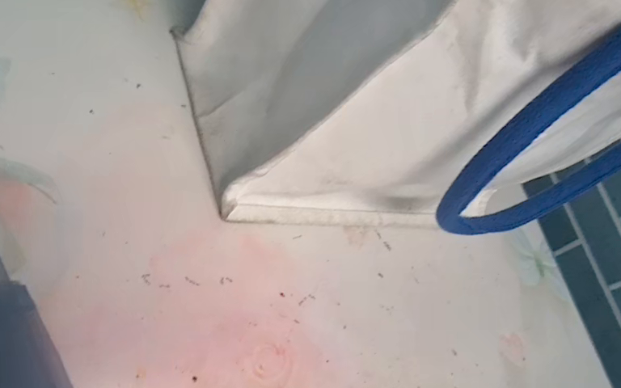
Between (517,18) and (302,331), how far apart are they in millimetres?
206

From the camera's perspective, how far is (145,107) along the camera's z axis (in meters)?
0.376

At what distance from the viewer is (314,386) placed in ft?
1.138

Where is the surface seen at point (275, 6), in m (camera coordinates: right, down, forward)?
(-0.025, -0.106, 0.371)

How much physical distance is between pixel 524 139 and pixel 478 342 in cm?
22.3

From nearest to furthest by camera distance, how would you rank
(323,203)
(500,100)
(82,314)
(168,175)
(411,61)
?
(82,314) → (411,61) → (500,100) → (168,175) → (323,203)

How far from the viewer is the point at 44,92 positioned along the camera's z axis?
1.089 feet

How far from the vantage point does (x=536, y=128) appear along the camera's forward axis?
32.0cm

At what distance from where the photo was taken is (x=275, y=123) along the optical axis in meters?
0.360

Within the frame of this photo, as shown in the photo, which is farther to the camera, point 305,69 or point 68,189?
point 305,69

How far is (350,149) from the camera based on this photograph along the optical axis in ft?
1.171

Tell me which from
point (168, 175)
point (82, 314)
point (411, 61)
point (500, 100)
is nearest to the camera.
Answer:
point (82, 314)

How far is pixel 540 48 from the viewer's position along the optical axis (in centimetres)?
30.1

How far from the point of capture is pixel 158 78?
397 mm

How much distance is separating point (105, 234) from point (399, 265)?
0.253 meters

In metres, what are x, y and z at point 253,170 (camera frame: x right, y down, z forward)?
(-0.039, -0.011, 0.359)

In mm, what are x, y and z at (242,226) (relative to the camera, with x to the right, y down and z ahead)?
(-49, 24, 376)

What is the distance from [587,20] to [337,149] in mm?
138

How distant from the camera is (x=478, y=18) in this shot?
0.957ft

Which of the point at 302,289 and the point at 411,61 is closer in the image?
the point at 411,61

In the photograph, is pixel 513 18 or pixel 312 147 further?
pixel 312 147

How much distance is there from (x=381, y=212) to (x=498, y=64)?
0.576ft

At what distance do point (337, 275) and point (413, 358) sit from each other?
88 mm
